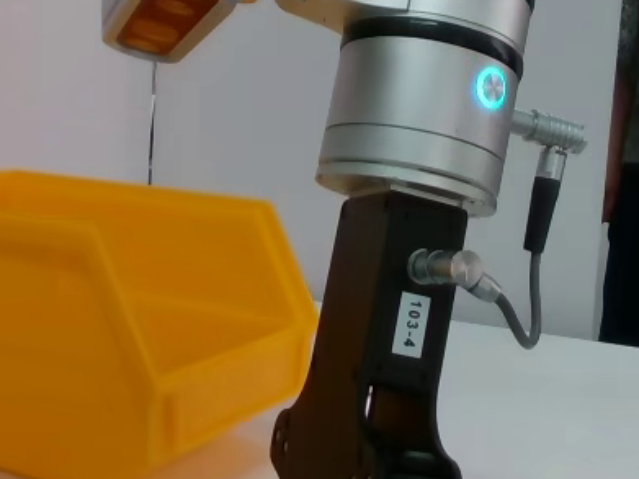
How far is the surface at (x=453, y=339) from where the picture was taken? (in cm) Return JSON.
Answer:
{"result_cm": 74.8}
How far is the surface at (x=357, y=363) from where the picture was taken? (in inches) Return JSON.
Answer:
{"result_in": 11.3}
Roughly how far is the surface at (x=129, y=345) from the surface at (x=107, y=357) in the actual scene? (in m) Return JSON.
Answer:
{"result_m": 0.015}
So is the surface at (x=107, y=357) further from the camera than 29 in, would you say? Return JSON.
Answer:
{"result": false}
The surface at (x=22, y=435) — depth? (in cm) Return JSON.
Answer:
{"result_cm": 45.3}
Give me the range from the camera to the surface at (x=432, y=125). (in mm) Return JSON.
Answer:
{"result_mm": 283}
